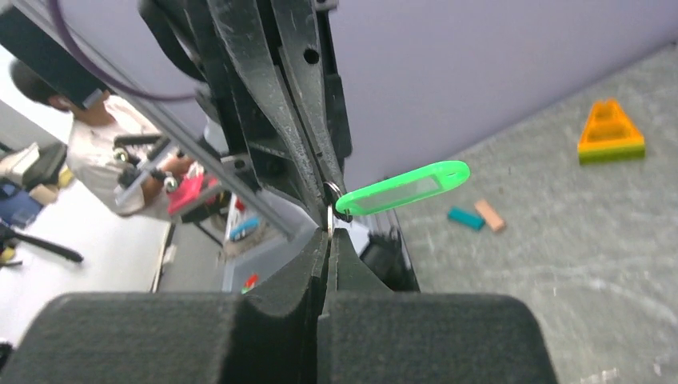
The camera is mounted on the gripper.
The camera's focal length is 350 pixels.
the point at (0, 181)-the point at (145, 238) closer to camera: The point at (0, 181)
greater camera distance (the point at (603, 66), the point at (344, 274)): The point at (603, 66)
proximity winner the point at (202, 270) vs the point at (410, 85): The point at (410, 85)
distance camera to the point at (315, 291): 7.9 cm
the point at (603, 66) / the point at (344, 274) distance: 93.5 cm
